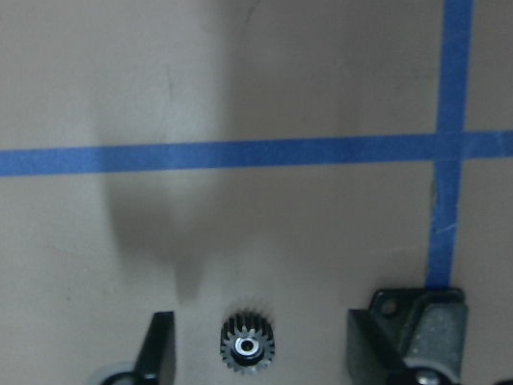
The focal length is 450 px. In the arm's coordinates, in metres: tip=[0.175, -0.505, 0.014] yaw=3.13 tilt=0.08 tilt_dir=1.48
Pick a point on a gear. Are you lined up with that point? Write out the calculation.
Gear: pixel (247, 337)
Going straight down, the gripper lands at: (257, 307)
Offset right in the image: about -0.004 m
Offset up in the image: about -0.009 m
Image right, in the arm's axes = (cos(yaw), sin(yaw)) = (cos(3.13), sin(3.13)) = (-1.000, 0.012)
Image up, in the arm's axes = (-sin(yaw), cos(yaw)) = (-0.012, -1.000)
Move = offset right * image right + offset up * image up = -0.004 * (-1.000, 0.012) + (-0.009) * (-0.012, -1.000) = (0.004, 0.009) m
Target = tip + move = (0.175, -0.505) + (0.004, 0.009) = (0.179, -0.496) m
Length of the move = sqrt(0.004^2 + 0.009^2) = 0.010 m
Lined up (within 0.02 m)? 0.010 < 0.02, so yes
